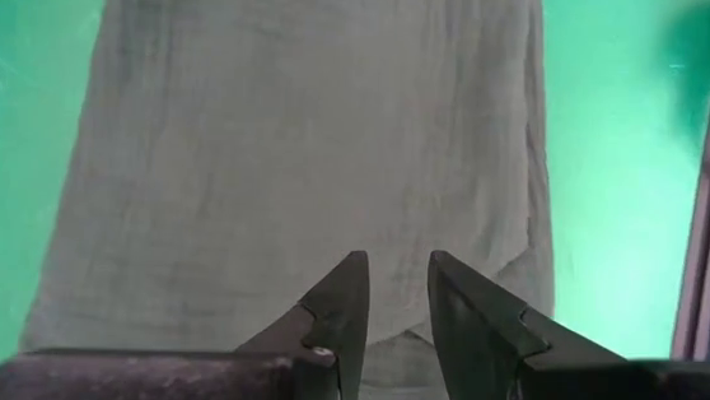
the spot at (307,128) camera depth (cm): 19.1
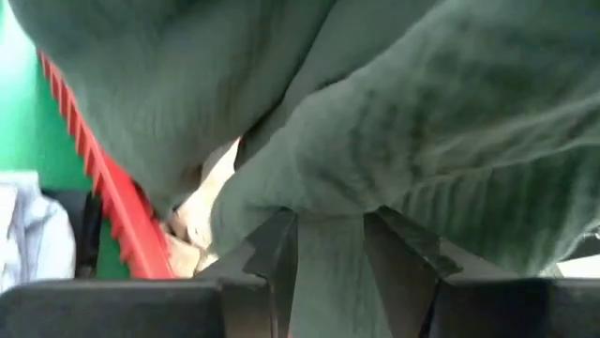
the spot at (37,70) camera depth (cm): 43.9
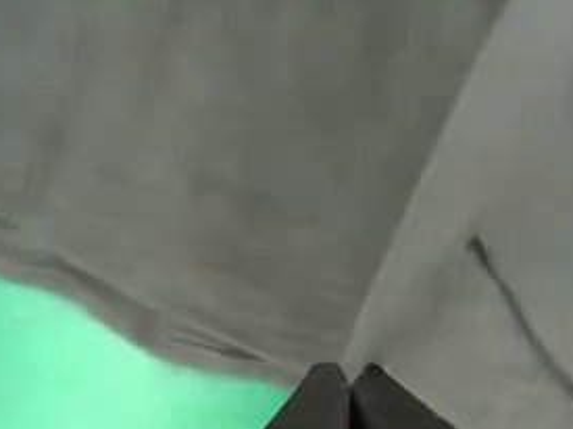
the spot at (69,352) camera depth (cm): 23.7
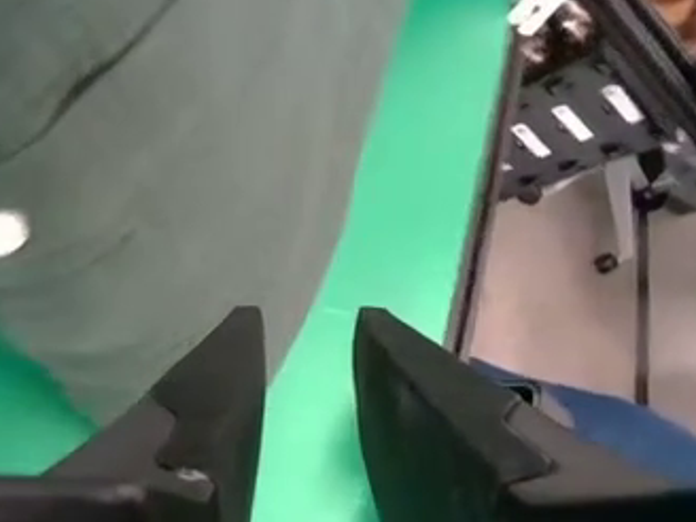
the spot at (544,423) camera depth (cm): 7.3
